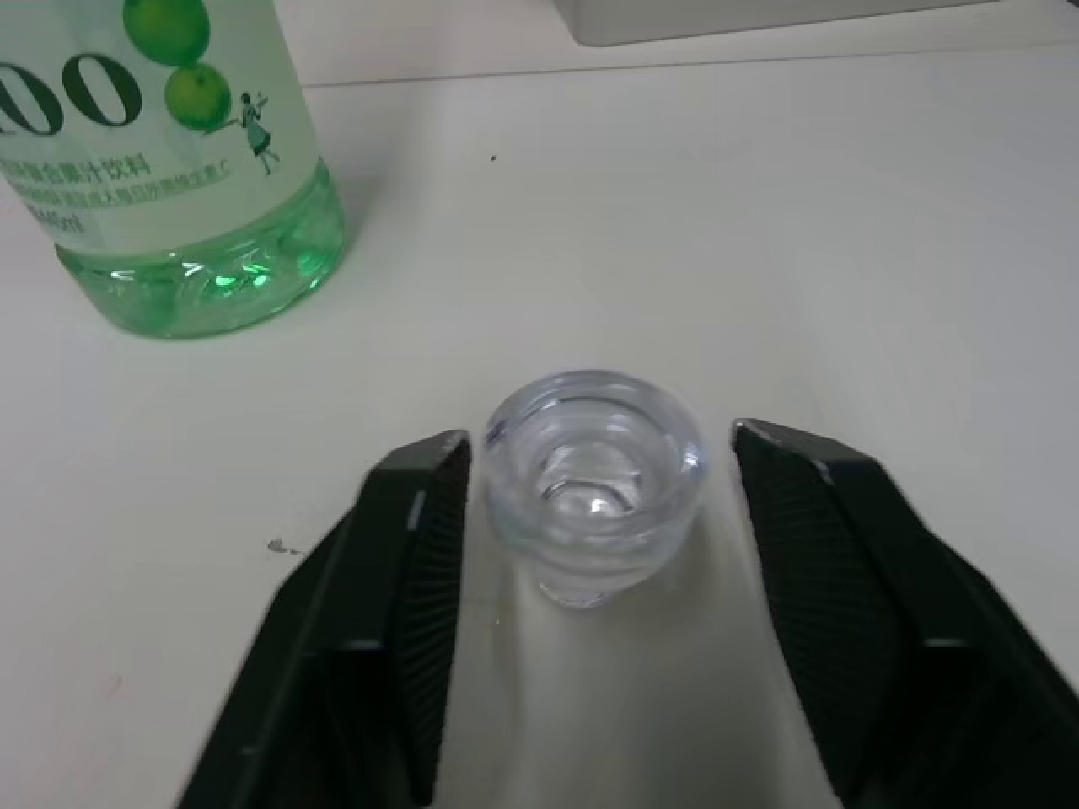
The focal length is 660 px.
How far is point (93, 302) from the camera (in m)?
0.148
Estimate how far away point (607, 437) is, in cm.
10.3
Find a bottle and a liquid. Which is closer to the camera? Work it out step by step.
Bottle: at (159, 150), depth ~ 12.1 cm
Liquid: at (220, 285), depth ~ 14.2 cm
Compare the depths: 12.1 < 14.2
Closer to the camera: bottle
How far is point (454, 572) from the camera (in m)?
0.089
